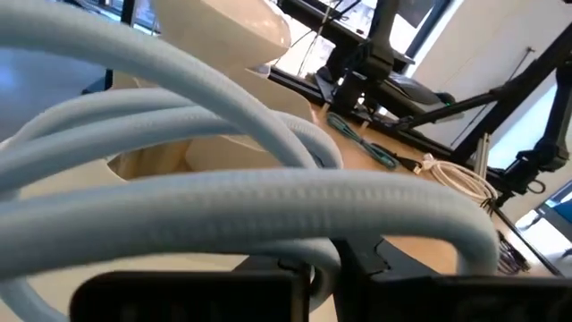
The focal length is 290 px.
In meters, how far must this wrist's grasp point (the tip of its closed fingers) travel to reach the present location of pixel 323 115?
0.513

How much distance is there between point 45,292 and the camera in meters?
0.156

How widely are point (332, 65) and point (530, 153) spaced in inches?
24.59

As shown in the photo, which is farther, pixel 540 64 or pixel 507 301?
pixel 540 64

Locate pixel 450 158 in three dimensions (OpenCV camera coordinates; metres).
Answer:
(0.437, -0.014, 0.779)

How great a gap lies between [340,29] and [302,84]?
1.499 feet

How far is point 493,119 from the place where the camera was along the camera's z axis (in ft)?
2.338

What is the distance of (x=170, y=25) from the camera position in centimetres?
15.2

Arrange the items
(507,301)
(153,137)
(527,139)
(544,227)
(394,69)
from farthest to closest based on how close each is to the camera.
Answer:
(544,227) → (527,139) → (394,69) → (153,137) → (507,301)

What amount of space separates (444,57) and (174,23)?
12.059ft

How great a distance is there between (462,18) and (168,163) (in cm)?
366.6

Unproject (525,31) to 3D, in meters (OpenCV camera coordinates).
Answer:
(2.509, -1.402, 3.041)

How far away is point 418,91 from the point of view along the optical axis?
99.6cm

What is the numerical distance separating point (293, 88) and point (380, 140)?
22.9cm

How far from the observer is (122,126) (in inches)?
2.81

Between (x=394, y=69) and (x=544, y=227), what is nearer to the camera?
(x=394, y=69)

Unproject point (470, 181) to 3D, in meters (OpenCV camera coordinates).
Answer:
(0.422, 0.040, 0.667)

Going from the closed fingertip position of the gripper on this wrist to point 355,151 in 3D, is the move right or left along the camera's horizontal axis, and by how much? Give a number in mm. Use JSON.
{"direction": "right", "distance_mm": 111}

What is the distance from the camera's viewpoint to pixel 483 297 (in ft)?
0.114

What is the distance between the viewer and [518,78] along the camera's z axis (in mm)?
664

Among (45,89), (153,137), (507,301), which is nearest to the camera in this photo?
(507,301)

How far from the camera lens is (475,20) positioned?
9.786 feet

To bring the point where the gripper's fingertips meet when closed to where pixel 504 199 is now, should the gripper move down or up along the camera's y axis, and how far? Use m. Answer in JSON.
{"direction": "down", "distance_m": 0.087}

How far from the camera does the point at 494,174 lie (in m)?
0.835

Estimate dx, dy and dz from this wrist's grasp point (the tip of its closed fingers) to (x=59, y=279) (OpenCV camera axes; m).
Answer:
(-0.142, 0.047, 0.055)

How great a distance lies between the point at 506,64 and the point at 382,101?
3306 mm

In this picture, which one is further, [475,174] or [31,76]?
[31,76]
